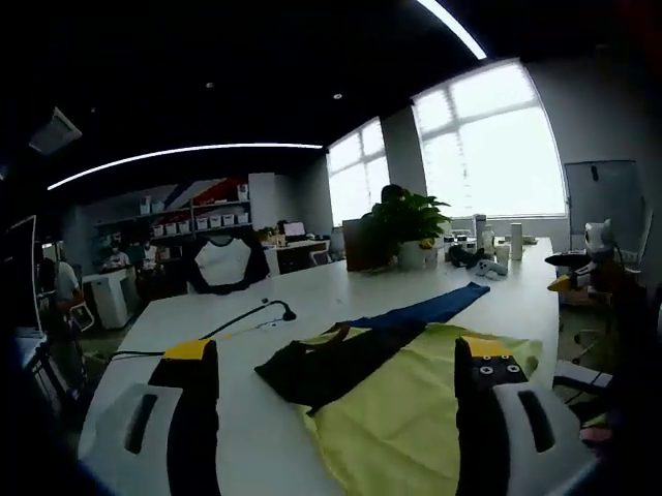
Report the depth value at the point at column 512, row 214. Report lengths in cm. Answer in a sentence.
Looking through the camera, the point at column 512, row 214 is about 174 centimetres away.

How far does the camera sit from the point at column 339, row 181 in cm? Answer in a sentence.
Looking through the camera, the point at column 339, row 181 is about 429 centimetres away.

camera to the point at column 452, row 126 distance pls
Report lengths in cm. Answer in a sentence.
In camera coordinates, the point at column 452, row 126 has a depth of 210 centimetres.

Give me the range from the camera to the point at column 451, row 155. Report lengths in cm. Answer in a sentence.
The depth of the point at column 451, row 155 is 223 centimetres.

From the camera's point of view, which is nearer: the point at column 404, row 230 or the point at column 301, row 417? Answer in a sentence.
Of the point at column 404, row 230 and the point at column 301, row 417, the lower depth value goes to the point at column 301, row 417.

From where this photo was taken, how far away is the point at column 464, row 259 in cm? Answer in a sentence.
Measured from the camera, the point at column 464, row 259 is 85 centimetres away.

